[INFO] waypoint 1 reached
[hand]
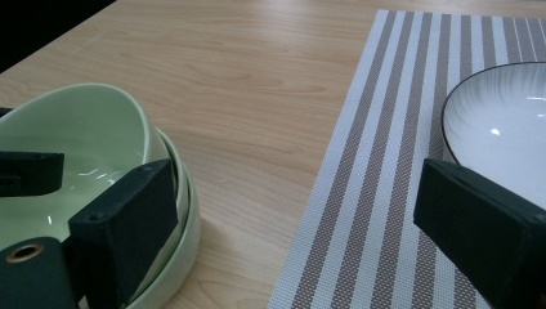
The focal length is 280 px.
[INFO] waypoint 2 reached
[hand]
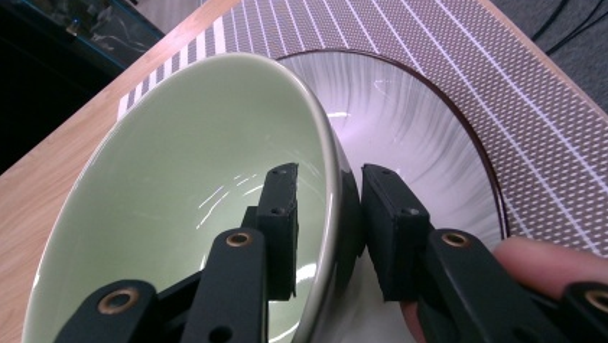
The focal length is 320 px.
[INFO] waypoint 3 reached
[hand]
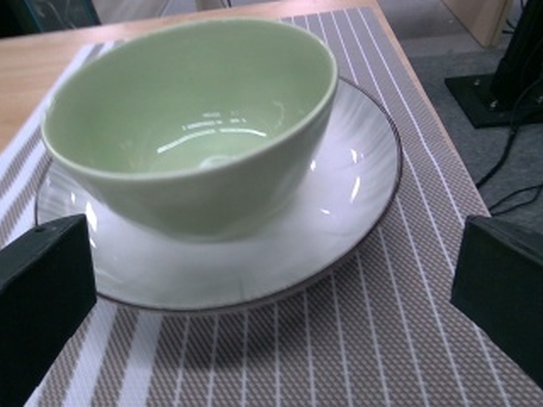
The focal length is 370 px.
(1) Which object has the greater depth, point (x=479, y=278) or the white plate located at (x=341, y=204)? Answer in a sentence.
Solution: In terms of distance to the camera, between point (x=479, y=278) and the white plate located at (x=341, y=204) the larger belongs to the white plate located at (x=341, y=204).
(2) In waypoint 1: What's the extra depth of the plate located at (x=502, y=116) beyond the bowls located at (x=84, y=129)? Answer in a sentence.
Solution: Taking the bowls located at (x=84, y=129) as the reference, the plate located at (x=502, y=116) is farther away by 66 millimeters.
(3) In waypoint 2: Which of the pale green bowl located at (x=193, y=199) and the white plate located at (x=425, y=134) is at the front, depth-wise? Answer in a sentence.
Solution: Between the pale green bowl located at (x=193, y=199) and the white plate located at (x=425, y=134), the one more in the foreground is the white plate.
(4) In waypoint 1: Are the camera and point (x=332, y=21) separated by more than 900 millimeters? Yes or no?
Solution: No.
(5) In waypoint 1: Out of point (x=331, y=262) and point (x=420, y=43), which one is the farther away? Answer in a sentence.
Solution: Of point (x=331, y=262) and point (x=420, y=43), the one sitting further away is point (x=420, y=43).
